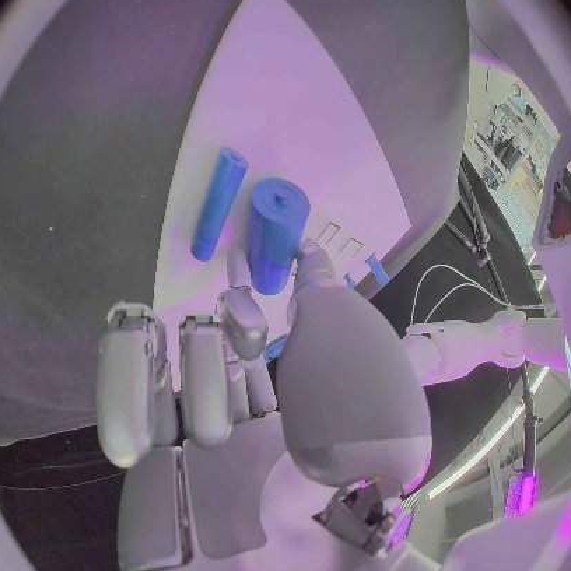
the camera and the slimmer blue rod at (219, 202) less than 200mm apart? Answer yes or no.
Yes.
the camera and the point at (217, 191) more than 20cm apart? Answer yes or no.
No.
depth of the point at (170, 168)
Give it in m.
Close to 0.073m.
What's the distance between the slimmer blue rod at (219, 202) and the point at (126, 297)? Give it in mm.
roughly 87mm
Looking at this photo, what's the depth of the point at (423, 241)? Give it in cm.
I'd estimate 53.1cm.
